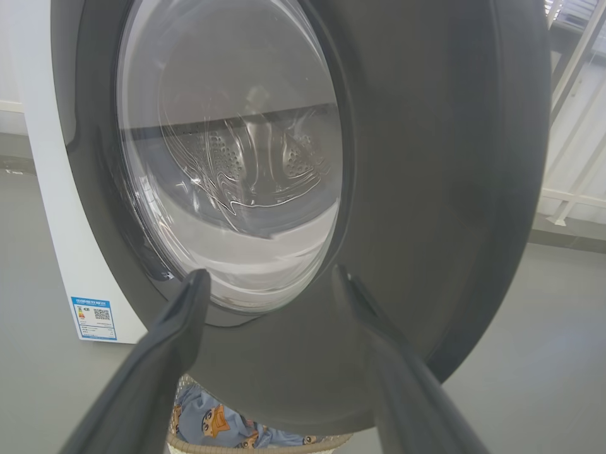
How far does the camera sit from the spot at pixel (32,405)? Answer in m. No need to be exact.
0.47 m.
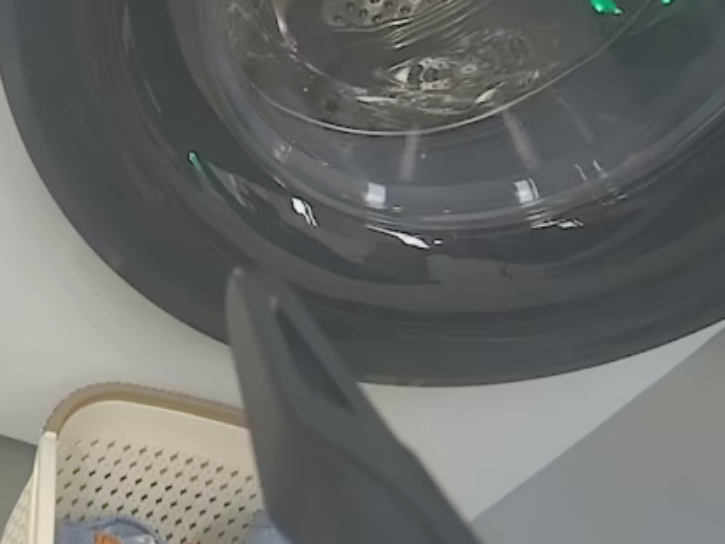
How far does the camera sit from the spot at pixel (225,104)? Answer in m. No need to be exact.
0.46 m.
